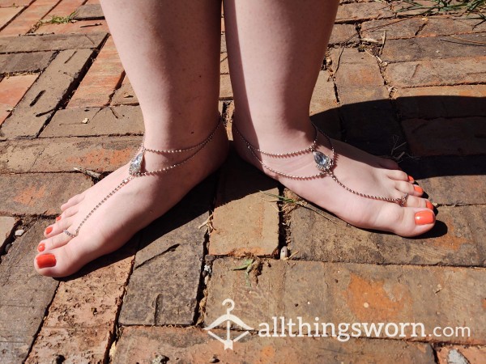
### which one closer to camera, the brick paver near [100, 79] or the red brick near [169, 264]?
the red brick

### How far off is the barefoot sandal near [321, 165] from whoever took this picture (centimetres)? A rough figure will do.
about 62 centimetres

